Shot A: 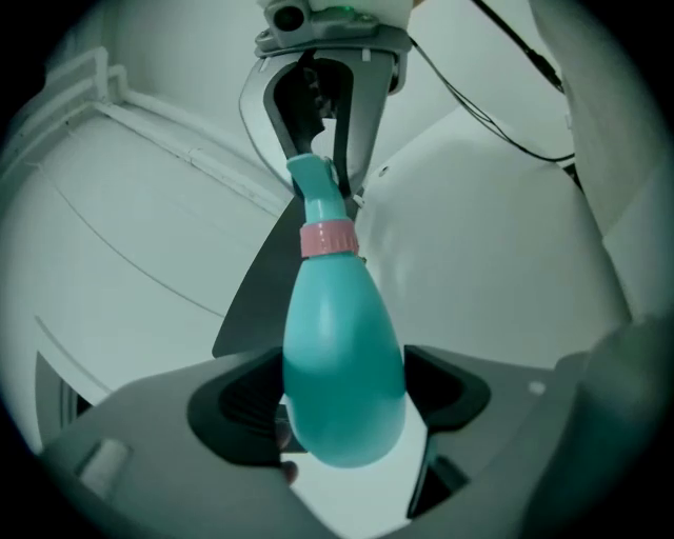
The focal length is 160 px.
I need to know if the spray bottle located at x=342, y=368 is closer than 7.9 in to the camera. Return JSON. {"value": true}
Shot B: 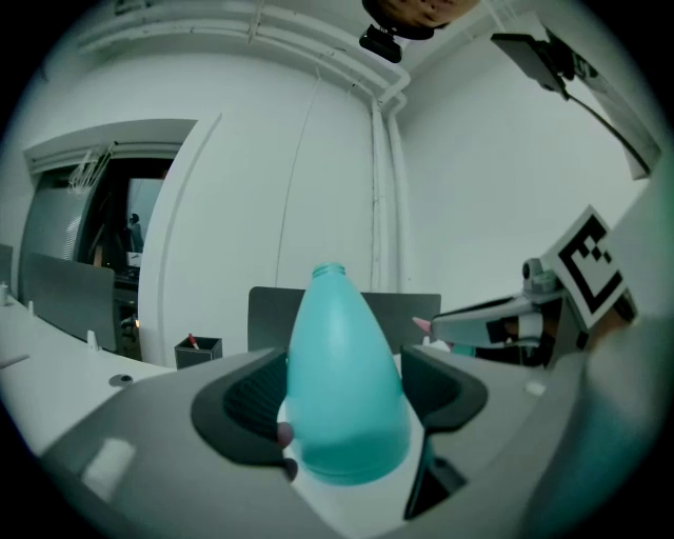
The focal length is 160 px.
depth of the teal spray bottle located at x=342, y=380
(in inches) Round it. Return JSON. {"value_in": 3}
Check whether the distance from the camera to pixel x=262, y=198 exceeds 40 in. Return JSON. {"value": false}
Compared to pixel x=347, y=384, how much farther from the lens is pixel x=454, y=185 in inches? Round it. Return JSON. {"value_in": 26}
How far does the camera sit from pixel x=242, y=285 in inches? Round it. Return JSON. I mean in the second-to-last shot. {"value_in": 13}
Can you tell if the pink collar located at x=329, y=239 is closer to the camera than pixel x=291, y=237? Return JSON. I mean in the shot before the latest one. {"value": true}
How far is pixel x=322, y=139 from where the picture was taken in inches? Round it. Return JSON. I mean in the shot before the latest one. {"value_in": 24}
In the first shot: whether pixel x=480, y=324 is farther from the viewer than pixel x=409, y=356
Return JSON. {"value": true}
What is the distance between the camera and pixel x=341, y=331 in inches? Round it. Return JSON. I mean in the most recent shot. {"value_in": 4}
